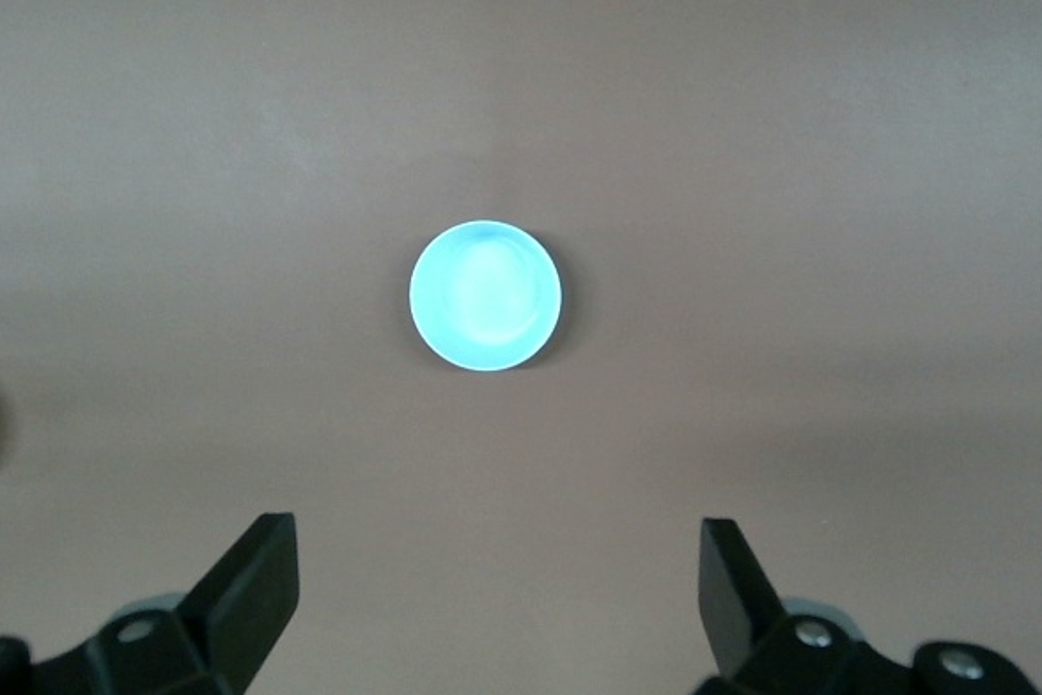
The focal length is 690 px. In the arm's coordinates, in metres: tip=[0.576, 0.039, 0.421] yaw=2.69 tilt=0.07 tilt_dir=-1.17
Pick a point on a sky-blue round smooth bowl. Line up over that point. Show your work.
Sky-blue round smooth bowl: at (484, 295)
Where the gripper would land: (559, 319)
Offset right in the picture ≈ -0.063 m
Offset up in the picture ≈ 0.022 m
Picture right, in the arm's axes = (cos(yaw), sin(yaw)) = (cos(2.69), sin(2.69)) = (-0.900, 0.436)
Picture up, in the arm's axes = (-sin(yaw), cos(yaw)) = (-0.436, -0.900)
Move = offset right × picture right + offset up × picture up = -0.063 × (-0.900, 0.436) + 0.022 × (-0.436, -0.900) = (0.047, -0.047) m
New position = tip + move = (0.576, 0.039) + (0.047, -0.047) = (0.623, -0.008) m
Length of the move = √(0.047² + (-0.047)²) = 0.066 m
Lined up before moving (within 0.02 m)? 0.066 ≥ 0.02, so no
